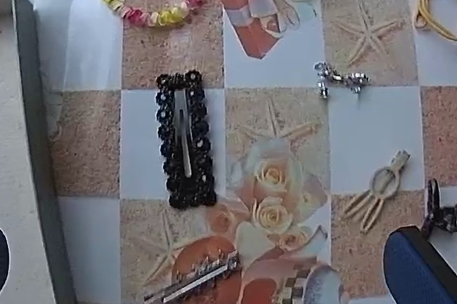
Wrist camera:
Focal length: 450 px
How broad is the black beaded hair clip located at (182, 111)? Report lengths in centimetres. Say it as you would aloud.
Three centimetres
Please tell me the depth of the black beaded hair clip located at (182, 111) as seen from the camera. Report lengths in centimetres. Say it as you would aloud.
Twenty-seven centimetres
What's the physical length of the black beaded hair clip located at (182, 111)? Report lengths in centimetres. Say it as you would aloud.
Eight centimetres
